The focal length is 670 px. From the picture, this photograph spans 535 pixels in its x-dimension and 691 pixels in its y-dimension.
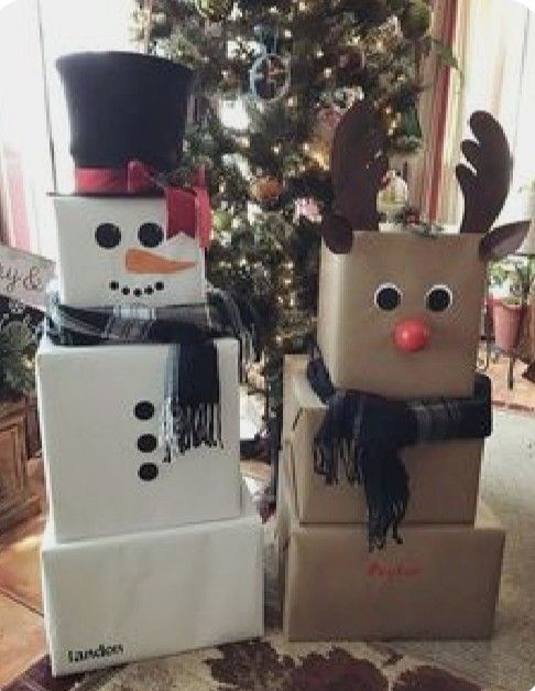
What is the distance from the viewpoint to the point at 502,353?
3336 mm

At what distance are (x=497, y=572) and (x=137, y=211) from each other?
1.06 metres

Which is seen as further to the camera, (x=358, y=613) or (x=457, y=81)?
(x=457, y=81)

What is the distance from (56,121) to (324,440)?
1.74 meters

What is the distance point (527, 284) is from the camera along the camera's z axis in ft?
10.9

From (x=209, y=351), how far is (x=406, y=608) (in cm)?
72

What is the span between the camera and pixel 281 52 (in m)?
1.75

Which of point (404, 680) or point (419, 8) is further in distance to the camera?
point (419, 8)

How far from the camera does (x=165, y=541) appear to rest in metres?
1.37

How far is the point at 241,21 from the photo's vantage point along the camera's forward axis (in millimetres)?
1763

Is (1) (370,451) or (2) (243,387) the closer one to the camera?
(1) (370,451)

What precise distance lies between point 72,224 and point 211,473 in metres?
0.57

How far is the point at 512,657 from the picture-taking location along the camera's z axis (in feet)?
4.75

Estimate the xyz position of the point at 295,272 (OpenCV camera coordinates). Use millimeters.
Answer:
(79, -204, 1877)

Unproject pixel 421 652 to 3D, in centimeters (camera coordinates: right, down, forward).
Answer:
(33, 67, 146)

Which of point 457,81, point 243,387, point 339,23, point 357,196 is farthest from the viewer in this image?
point 457,81

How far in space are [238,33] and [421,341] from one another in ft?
3.36

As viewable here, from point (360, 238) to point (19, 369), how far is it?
1.11m

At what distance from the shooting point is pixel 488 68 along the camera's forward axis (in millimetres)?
3764

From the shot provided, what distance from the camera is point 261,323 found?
1867 mm

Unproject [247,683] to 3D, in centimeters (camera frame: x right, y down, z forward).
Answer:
(-4, 69, 136)

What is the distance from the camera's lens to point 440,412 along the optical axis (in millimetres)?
1339

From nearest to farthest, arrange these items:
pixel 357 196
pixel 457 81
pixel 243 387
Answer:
pixel 357 196 < pixel 243 387 < pixel 457 81
